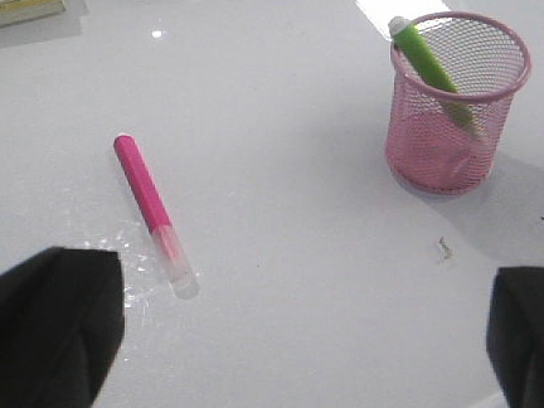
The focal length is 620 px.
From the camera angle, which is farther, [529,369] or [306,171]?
[306,171]

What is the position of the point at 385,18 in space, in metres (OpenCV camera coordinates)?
(0.107, -0.175, 0.567)

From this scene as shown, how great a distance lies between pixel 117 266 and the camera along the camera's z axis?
0.108 meters

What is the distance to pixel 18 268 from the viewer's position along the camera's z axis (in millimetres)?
100

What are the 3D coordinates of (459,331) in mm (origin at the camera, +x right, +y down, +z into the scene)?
(114, 78, 378)

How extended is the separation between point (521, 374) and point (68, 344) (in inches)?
2.56

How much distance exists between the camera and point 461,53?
16.59 inches

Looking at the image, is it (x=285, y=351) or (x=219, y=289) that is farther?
(x=219, y=289)

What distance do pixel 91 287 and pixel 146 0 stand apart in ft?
1.814

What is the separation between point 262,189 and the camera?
0.453 metres

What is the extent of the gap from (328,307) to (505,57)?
0.202m

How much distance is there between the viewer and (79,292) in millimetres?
97

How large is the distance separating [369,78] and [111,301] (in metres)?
0.445

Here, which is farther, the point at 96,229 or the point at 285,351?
the point at 96,229

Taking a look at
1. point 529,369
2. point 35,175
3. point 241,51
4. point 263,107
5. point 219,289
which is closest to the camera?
point 529,369

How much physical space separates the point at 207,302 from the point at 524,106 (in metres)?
0.297

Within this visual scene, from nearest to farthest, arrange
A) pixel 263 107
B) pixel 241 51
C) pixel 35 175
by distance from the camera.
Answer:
pixel 35 175
pixel 263 107
pixel 241 51

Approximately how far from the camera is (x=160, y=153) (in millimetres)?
479

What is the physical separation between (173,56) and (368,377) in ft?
1.080

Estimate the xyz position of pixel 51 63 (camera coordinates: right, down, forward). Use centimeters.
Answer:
(-19.2, -12.3, 55.0)

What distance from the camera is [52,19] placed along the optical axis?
59.0 centimetres

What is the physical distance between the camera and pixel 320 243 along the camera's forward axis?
1.383ft

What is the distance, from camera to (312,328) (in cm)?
38.5
